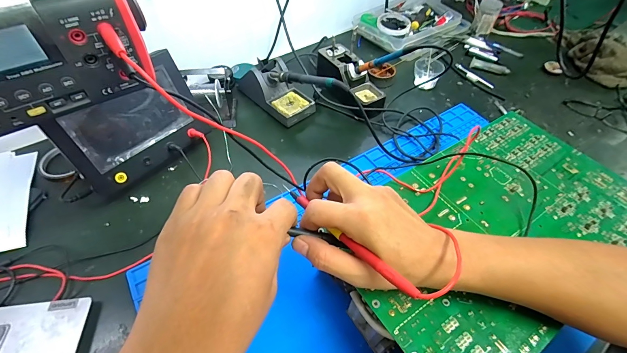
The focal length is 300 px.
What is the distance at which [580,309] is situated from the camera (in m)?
0.24

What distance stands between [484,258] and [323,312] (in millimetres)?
212

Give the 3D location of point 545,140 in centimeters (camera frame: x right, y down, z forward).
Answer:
(33.3, -5.2, 43.3)

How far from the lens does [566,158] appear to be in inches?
16.26

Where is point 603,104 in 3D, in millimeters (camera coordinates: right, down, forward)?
(635, -157, 662)

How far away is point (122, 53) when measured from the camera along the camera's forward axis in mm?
215

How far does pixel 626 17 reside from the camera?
0.89 metres

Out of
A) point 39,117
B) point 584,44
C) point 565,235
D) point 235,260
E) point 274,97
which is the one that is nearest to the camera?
point 235,260

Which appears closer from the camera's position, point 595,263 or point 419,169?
point 595,263

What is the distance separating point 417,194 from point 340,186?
0.469 ft

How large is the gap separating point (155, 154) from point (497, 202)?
50.2 cm

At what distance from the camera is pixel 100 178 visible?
44.7cm

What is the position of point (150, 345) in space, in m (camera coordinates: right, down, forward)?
(-0.080, 0.082, 0.148)

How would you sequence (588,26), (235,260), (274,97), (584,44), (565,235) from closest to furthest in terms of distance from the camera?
1. (235,260)
2. (565,235)
3. (274,97)
4. (584,44)
5. (588,26)

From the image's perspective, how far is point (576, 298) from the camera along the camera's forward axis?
0.788 feet

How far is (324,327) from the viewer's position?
0.37m

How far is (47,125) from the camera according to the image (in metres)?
0.39

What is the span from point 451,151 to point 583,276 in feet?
0.68

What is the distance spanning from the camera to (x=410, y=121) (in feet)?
2.09

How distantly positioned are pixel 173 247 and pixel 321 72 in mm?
590

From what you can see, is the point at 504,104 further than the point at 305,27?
No

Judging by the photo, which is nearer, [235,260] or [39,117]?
[235,260]
